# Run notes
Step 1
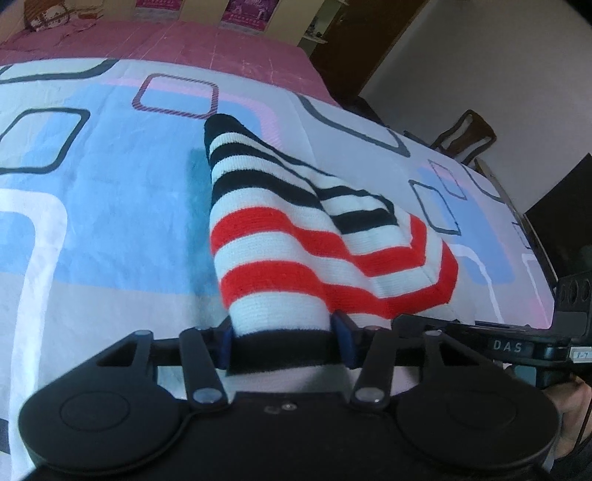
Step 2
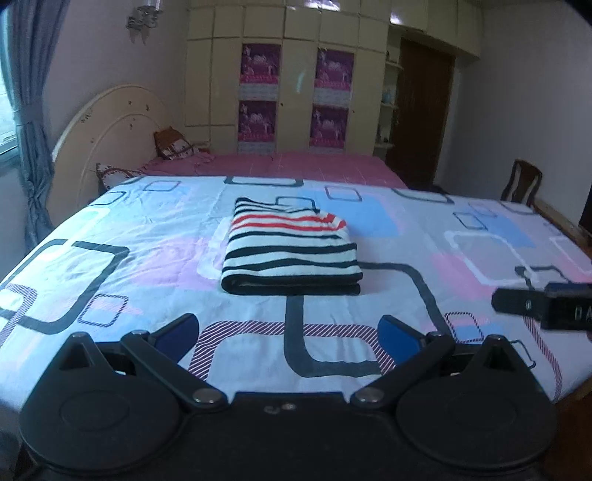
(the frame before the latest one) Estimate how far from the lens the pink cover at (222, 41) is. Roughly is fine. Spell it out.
one hundred thirteen centimetres
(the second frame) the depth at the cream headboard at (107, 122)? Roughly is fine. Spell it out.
one hundred thirteen centimetres
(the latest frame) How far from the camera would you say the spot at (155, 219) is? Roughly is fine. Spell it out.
fifty-eight centimetres
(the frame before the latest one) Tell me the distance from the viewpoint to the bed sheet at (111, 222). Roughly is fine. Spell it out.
seventeen centimetres
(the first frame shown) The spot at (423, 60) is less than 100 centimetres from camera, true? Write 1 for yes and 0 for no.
0
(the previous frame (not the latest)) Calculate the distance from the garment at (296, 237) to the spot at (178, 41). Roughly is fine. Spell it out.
one hundred thirty-eight centimetres
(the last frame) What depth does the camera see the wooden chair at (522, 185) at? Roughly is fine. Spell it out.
one hundred eighty-six centimetres
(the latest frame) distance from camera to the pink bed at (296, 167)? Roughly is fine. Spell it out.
one hundred eighty-seven centimetres
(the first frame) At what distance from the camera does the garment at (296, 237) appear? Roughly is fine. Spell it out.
sixteen centimetres
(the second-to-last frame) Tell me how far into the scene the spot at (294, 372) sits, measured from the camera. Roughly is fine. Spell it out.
thirteen centimetres
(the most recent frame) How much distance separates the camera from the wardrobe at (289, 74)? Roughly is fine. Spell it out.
two hundred thirty-two centimetres
